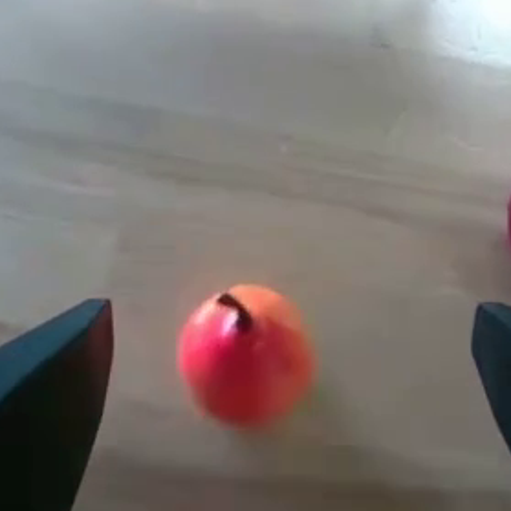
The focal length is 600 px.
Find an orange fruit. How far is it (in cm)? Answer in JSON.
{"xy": [244, 354], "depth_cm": 12.8}
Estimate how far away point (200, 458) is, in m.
0.145
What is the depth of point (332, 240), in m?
0.173
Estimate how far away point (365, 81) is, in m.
0.198
